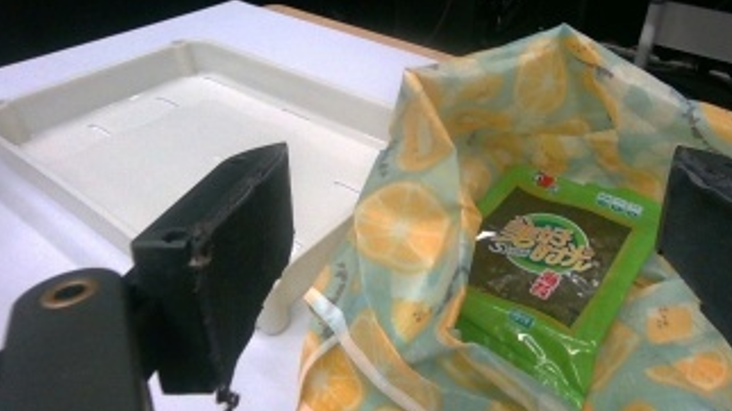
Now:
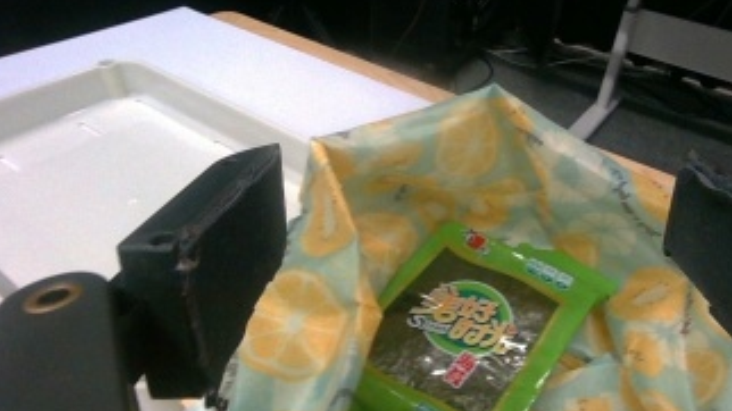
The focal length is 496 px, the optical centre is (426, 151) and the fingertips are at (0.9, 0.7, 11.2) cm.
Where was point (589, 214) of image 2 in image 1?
[657, 145]
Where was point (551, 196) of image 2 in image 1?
[620, 128]
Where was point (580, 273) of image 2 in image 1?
[648, 204]
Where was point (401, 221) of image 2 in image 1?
[474, 161]
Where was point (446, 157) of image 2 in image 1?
[522, 92]
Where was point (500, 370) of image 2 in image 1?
[583, 284]
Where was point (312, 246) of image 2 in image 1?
[409, 165]
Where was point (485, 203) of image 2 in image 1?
[545, 155]
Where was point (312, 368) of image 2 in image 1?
[422, 265]
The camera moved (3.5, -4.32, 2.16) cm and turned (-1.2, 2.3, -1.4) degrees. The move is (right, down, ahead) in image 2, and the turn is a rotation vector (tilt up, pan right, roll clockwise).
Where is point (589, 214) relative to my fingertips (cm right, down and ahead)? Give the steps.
In image 1: (657, 145)
Lens distortion: small
Corrected for the turn = (657, 145) rotated by (1.2, -2.3, 1.4) degrees = (633, 140)
Parallax in y = 140 - 214 = -74 px
Pixels from centre = 140 - 151 = -11 px
Depth = (focal length · move down - pixels from centre · move ahead) / parallax = (496 · (-4.32) - (-11) · 2.16) / (-74) = (-2142.72 - (-23.76)) / (-74) = -2118.96 / (-74) = 28.6 cm
Right of the camera = (x - centre x) · depth / focal length = (589 - 426) · 28.6 / 496 = 9.4 cm
Down from the camera = (y - centre y) · depth / focal length = (214 - 151) · 28.6 / 496 = 3.6 cm
From the fingertips = (right, down, depth) - fingertips = (9.4, 3.6, 28.6) - (0.9, 0.7, 11.2) = (8.5, 2.9, 17.4) cm
If I closed now, would that point be between the fingertips? no
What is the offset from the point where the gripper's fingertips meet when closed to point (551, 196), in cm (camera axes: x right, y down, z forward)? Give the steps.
In image 1: (620, 128)
Lens distortion: small
Corrected for the turn = (620, 128) rotated by (1.2, -2.3, 1.4) degrees = (598, 122)
Parallax in y = 122 - 196 = -74 px
Pixels from centre = 122 - 151 = -29 px
Depth = (focal length · move down - pixels from centre · move ahead) / parallax = (496 · (-4.32) - (-29) · 2.16) / (-74) = (-2142.72 - (-62.64)) / (-74) = -2080.08 / (-74) = 28.1 cm
Right of the camera = (x - centre x) · depth / focal length = (551 - 426) · 28.1 / 496 = 7.1 cm
Down from the camera = (y - centre y) · depth / focal length = (196 - 151) · 28.1 / 496 = 2.5 cm
From the fingertips = (right, down, depth) - fingertips = (7.1, 2.5, 28.1) - (0.9, 0.7, 11.2) = (6.2, 1.8, 16.9) cm
If I closed now, would that point be between the fingertips? no
